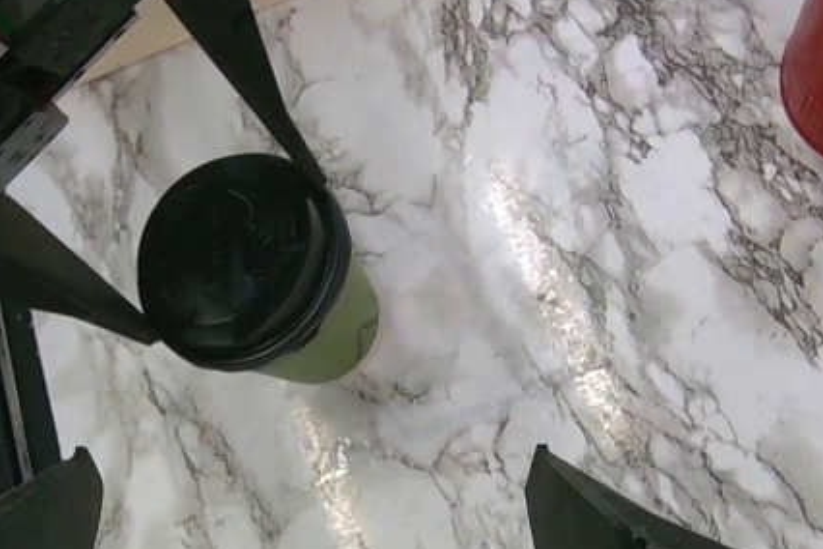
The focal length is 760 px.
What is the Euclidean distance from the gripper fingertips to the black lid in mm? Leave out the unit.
160
